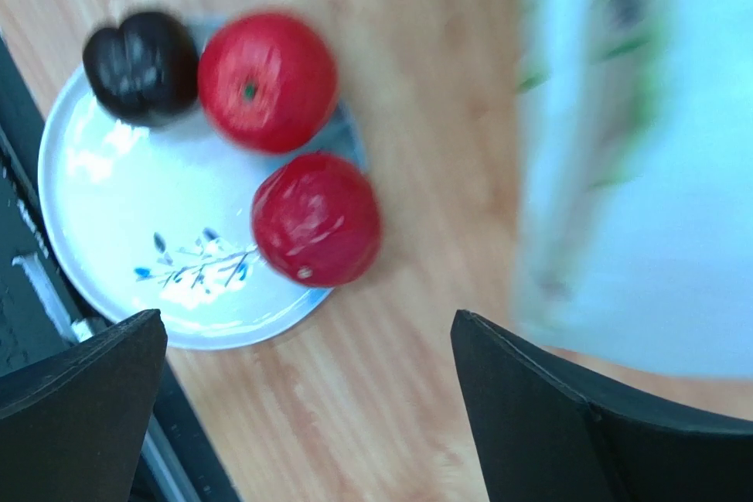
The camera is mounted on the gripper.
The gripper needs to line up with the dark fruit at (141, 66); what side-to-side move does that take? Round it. Left: 9 cm.
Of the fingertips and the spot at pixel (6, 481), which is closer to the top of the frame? The fingertips.
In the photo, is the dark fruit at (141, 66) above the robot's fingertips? Yes.
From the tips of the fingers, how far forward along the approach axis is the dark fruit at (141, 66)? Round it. 16 cm.
